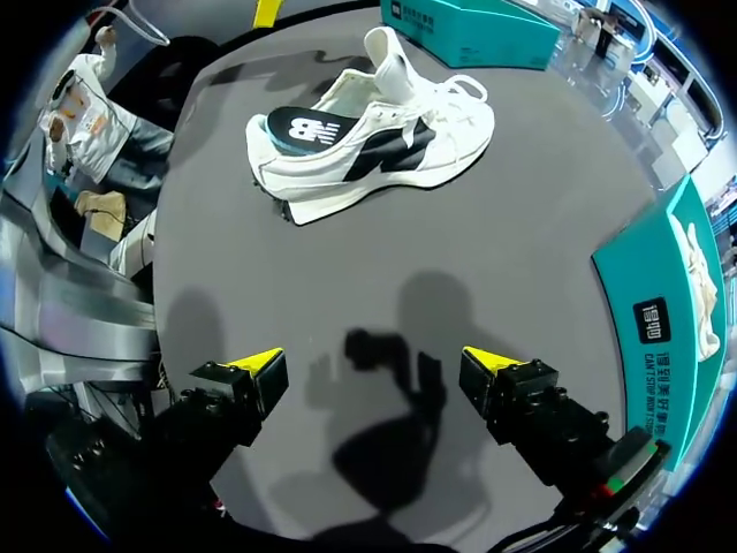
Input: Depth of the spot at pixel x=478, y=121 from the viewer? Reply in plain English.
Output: The spot at pixel x=478, y=121 appears at a camera distance of 0.225 m.
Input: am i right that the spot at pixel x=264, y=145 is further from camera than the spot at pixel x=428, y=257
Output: no
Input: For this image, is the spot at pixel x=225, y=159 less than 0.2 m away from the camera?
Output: no
